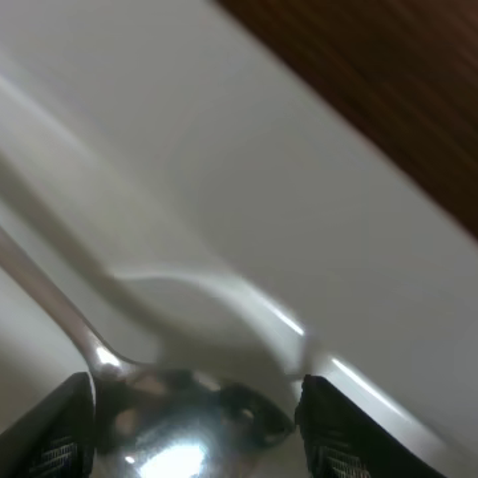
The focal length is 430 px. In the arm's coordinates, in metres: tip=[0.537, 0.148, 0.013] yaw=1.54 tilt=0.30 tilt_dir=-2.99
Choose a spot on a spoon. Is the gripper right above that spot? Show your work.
Spoon: at (179, 412)
Where the gripper would land: (195, 382)
Offset right in the picture ≈ -0.004 m
Offset up in the picture ≈ -0.007 m
Picture right, in the arm's axes = (cos(yaw), sin(yaw)) = (cos(1.54), sin(1.54)) = (0.031, 1.000)
Picture up, in the arm's axes = (-sin(yaw), cos(yaw)) = (-1.000, 0.031)
Move = offset right × picture right + offset up × picture up = -0.004 × (0.031, 1.000) + (-0.007) × (-1.000, 0.031) = (0.007, -0.004) m
New position = tip + move = (0.537, 0.148) + (0.007, -0.004) = (0.544, 0.144) m
Length of the move = √(0.007² + (-0.004)²) = 0.008 m
Lined up (within 0.02 m)? 0.008 < 0.02, so yes
